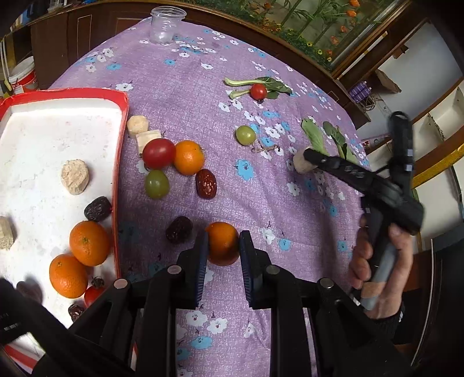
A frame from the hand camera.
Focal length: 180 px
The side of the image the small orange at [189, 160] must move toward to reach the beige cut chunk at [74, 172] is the left.
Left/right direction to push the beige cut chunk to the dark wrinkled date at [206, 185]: right.
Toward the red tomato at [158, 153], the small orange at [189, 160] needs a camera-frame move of 24 millimetres to the left, 3 millimetres up and 20 millimetres back.
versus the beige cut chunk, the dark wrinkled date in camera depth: farther
